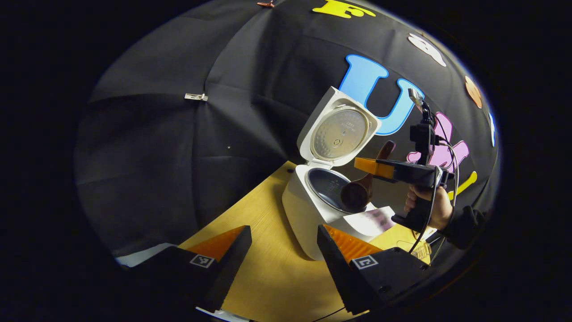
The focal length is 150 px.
Need depth of point (309, 104) from the camera.
(A) 1.017 m
(B) 0.493 m
(C) 2.095 m
(D) 4.318 m
=> B
Depth to point (183, 99), please.
(A) 0.666 m
(B) 0.362 m
=> B
How distant is point (219, 242) from point (309, 104)?
(A) 1.108 m
(B) 0.540 m
(C) 0.773 m
(D) 0.377 m
=> B
